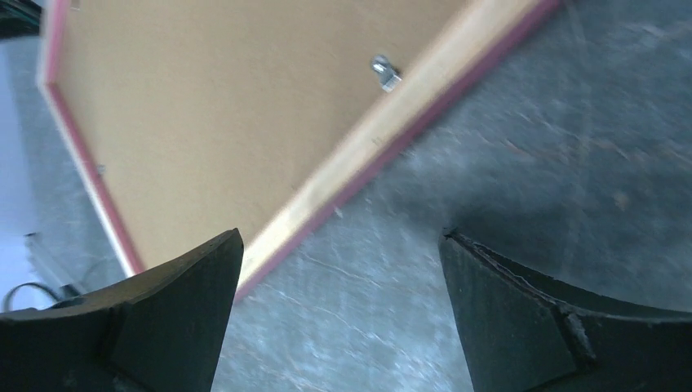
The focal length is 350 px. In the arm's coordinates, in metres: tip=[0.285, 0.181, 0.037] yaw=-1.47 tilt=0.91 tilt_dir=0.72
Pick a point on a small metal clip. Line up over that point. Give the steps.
Small metal clip: pixel (380, 64)
Spot straight below the gripper: (376, 222)
Offset right in the picture ≈ 0.001 m
Offset up in the picture ≈ 0.073 m
Picture right, in the arm's axes = (cos(yaw), sin(yaw)) = (cos(-1.47), sin(-1.47)) = (0.101, -0.995)
Picture up, in the arm's axes = (-sin(yaw), cos(yaw)) = (0.995, 0.101)
Move = offset right * picture right + offset up * picture up = 0.001 * (0.101, -0.995) + 0.073 * (0.995, 0.101) = (0.073, 0.006) m
New position = tip + move = (0.285, 0.181) + (0.073, 0.006) = (0.358, 0.187) m
Length of the move = sqrt(0.073^2 + 0.006^2) = 0.073 m
Lined up before moving (within 0.02 m)? 0.073 >= 0.02, so no
